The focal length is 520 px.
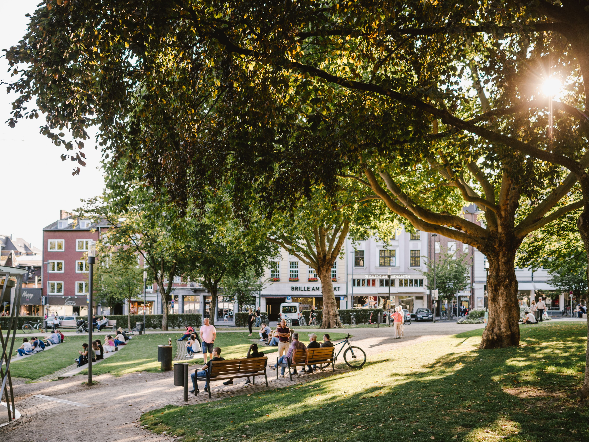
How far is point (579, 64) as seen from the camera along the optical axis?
9.48 m

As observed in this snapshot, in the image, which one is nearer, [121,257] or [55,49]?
[55,49]

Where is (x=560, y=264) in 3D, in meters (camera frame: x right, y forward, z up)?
(11.36, 22.08, -1.85)

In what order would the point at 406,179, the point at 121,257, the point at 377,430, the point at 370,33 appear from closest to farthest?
1. the point at 377,430
2. the point at 370,33
3. the point at 406,179
4. the point at 121,257

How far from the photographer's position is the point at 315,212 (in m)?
20.1

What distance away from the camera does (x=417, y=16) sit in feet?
31.2

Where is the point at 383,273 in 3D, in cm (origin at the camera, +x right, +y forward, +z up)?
(1040, 6081, -611)

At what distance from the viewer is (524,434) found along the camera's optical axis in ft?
21.2

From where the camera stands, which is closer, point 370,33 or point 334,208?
point 370,33

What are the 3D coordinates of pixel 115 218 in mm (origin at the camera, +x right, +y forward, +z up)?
(-12925, 37558, 214)

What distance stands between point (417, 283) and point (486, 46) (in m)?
50.8

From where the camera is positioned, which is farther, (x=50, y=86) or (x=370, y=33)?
(x=370, y=33)

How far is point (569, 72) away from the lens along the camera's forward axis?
1313 cm

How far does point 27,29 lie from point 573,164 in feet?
28.9

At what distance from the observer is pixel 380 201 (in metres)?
23.6

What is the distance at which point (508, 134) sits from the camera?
40.2 feet

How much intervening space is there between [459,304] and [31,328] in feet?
151

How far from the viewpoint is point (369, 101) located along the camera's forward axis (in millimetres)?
10666

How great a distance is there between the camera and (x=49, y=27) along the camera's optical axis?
745 centimetres

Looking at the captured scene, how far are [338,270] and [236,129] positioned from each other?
174 feet

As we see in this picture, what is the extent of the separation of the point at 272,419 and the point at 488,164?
7992 mm

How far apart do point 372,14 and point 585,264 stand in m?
20.8

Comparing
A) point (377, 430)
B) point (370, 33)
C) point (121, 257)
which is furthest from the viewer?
point (121, 257)
